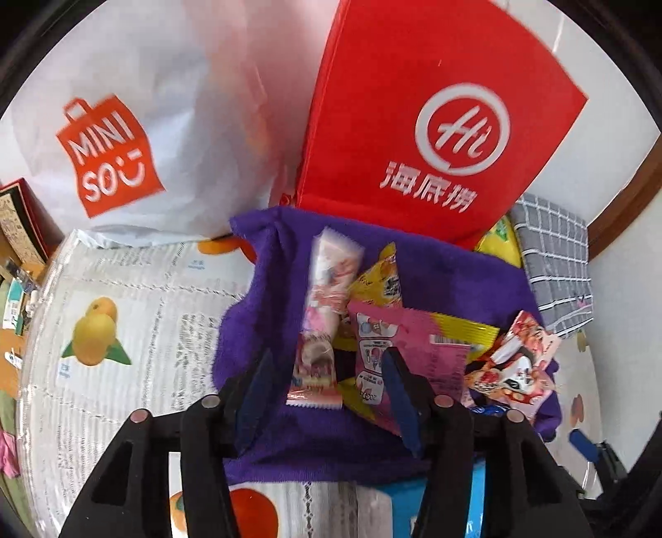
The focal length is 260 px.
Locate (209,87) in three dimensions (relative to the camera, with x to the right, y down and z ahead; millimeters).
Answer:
(-66, -113, 99)

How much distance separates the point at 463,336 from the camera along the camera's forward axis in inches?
5.43

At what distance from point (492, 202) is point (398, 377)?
0.717 ft

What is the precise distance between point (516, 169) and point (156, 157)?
11.49 inches

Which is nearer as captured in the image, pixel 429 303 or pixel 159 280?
pixel 159 280

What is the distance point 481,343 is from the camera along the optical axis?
135 mm

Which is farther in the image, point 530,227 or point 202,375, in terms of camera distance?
point 530,227

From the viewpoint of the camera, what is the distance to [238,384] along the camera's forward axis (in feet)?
0.280

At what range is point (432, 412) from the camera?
72 mm

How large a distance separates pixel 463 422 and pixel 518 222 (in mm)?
338

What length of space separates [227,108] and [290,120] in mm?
134

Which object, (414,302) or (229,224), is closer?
(229,224)

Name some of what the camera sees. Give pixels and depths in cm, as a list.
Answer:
- purple cloth [447, 273]: 26.3 cm

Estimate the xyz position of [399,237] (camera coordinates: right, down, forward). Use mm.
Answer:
(72, -49, 239)

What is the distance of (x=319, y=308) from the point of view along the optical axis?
0.556ft

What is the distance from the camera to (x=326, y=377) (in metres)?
0.163

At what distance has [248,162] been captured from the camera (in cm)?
17.4

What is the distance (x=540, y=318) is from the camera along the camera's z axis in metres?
0.239
